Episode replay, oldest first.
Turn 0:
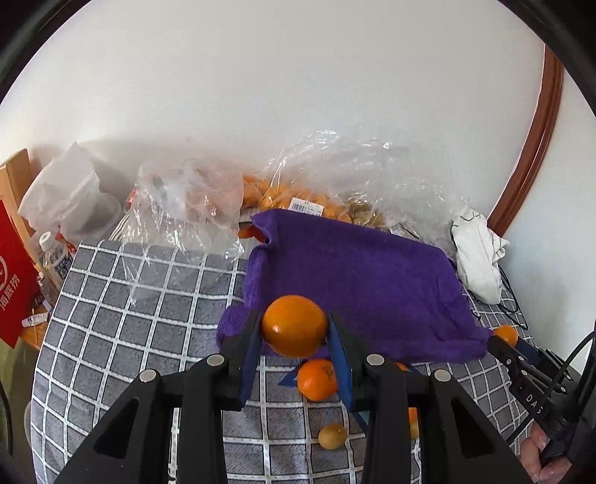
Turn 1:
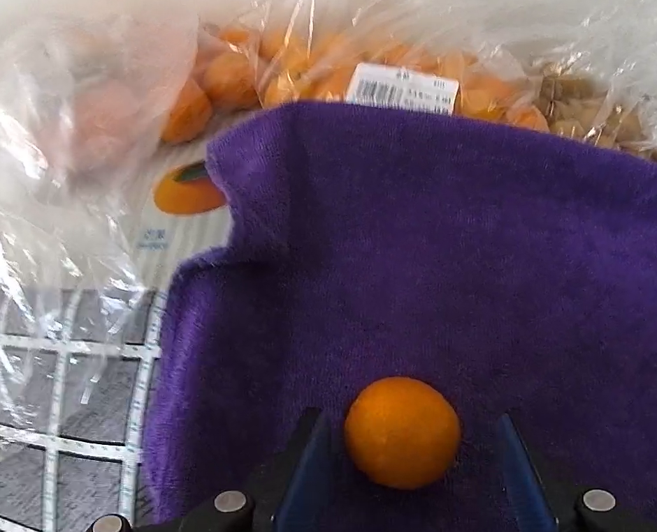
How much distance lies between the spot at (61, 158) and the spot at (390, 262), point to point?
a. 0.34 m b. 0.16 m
b.
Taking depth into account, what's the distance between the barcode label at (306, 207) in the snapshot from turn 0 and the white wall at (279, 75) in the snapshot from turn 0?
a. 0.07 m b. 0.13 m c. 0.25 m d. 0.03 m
c.
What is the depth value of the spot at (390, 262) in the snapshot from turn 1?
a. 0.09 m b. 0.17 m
b.
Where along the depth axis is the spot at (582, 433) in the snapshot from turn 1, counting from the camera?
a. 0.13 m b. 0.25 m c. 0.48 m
a.
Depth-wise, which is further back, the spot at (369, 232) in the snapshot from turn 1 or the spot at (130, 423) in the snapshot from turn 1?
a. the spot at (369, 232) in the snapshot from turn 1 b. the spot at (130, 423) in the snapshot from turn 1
a.
